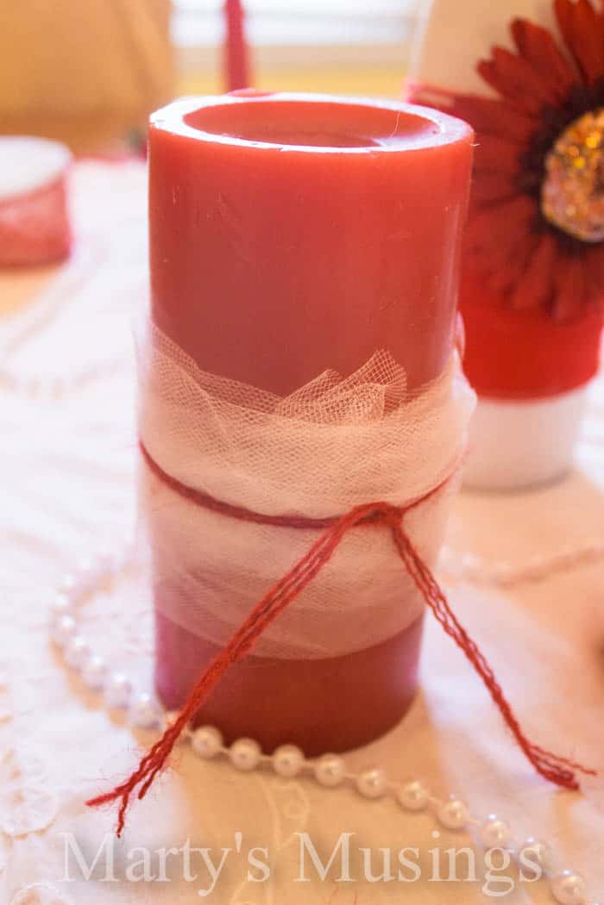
Tell me the distance from the camera to the white tulle wrap. Tell me briefly.
Answer:
Roughly 341 mm.
Tell me the distance between the white tulle wrap located at (296, 481) and the candle rim located at (201, 102). Tell me briefly.
Answer:
Roughly 100 mm in a straight line.
Find the distance between point (585, 702) and the red pillar candle located at (294, 309). Tell me briefly.
Answer:
Best guess: 151 mm.
the depth at the candle rim? Tell me briefly.
Answer:
Roughly 356 mm.
Find the depth of the red pillar candle located at (294, 309). Answer in a sentence.
Answer:
The red pillar candle located at (294, 309) sits about 329 mm away.
What depth would a depth sensor at the camera report for point (484, 56)? Tell me briefly.
Answer:
Depth: 440 mm.
distance camera point (301, 122)
Tell me briefly.
Answer:
Close to 363 mm.
